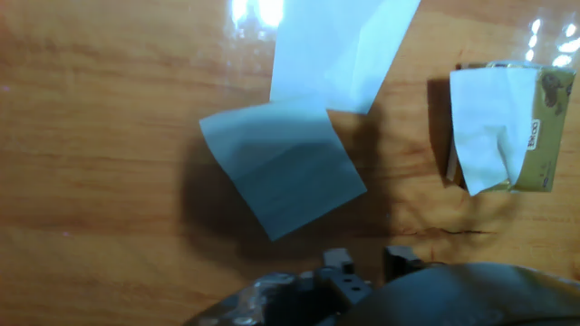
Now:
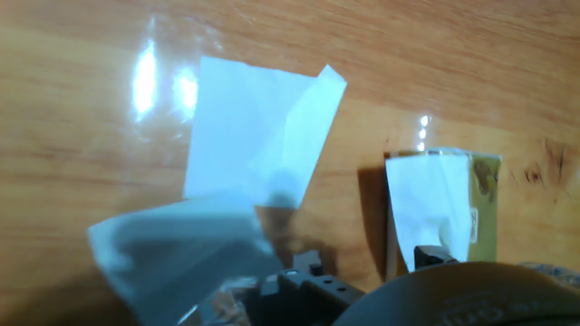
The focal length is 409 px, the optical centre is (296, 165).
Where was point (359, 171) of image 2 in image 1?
[429, 81]
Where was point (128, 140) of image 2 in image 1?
[226, 51]
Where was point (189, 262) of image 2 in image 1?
[274, 154]
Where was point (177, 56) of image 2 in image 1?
out of view
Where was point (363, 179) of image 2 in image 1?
[433, 89]
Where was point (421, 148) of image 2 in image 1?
[492, 61]
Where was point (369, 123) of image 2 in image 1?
[442, 35]
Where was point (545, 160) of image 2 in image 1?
out of view
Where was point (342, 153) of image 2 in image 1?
[412, 64]
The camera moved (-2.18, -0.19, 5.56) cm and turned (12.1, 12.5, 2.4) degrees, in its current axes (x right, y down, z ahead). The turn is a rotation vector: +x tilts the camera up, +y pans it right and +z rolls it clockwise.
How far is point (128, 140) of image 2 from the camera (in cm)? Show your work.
Same point in image 1: (226, 51)
Lens distortion: small
Corrected for the turn = (226, 51) rotated by (-12.1, -12.5, -2.4) degrees = (130, 141)
Disparity in x = 130 − 128 = 2 px, too small to triangulate
Depth ≈ 31.9 cm
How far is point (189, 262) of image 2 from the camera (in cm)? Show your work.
Same point in image 1: (274, 154)
Lens distortion: small
Corrected for the turn = (274, 154) rotated by (-12.1, -12.5, -2.4) degrees = (182, 246)
Disparity in y = 246 − 262 = -16 px
Pixels from centre = 246 − 165 = 81 px
Depth = (focal length × move down − pixels from centre × move ahead) ÷ disparity = (409 × (-0.19) − 81 × 5.56) ÷ (-16) = (-77.71 − 450.36) ÷ (-16) = -528.07 ÷ (-16) = 33.0 cm
